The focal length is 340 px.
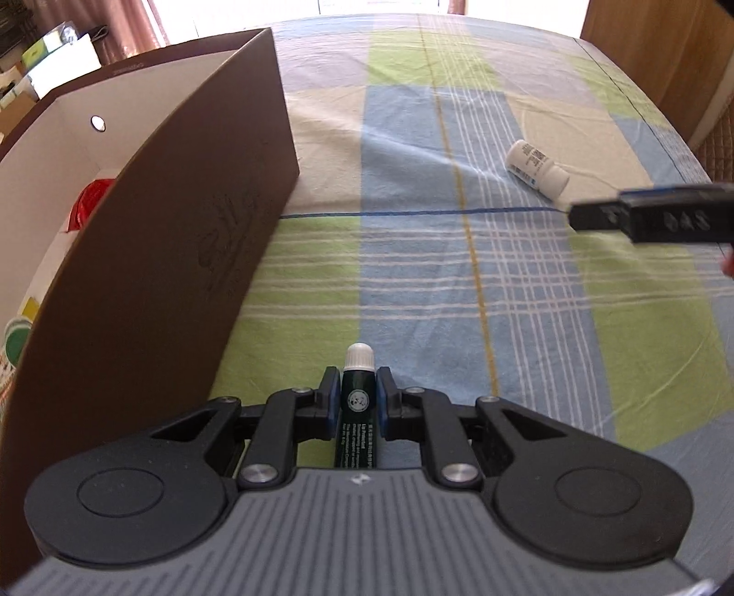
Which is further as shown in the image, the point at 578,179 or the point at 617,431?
the point at 578,179

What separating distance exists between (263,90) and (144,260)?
4.56 inches

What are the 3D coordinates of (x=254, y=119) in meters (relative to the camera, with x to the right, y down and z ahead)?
(-0.056, -0.092, 0.161)

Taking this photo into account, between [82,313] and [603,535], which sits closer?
[603,535]

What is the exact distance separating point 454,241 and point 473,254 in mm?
15

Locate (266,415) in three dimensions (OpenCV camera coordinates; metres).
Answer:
(-0.026, 0.034, 0.086)

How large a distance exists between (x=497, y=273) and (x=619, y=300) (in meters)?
0.095

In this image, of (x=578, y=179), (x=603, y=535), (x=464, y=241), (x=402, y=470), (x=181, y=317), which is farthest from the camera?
(x=578, y=179)

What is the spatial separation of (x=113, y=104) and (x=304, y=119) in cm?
17.5

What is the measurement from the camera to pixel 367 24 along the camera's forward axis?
403mm

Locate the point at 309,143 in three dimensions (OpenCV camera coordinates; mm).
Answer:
(-42, -123, 263)

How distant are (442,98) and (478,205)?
145 millimetres

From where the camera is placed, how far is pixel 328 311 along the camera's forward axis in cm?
19.4

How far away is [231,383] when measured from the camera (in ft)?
0.573

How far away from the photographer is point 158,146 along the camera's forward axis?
3.87 inches

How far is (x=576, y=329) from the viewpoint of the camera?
179 mm

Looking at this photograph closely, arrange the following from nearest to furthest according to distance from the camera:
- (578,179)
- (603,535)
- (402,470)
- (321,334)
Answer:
(603,535) → (402,470) → (321,334) → (578,179)

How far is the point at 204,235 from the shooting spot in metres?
0.144

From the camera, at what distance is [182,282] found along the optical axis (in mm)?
133

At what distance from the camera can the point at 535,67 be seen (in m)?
0.336

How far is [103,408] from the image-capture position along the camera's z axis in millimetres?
90

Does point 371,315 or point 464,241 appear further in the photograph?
point 464,241

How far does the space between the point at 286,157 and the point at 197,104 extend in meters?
0.107
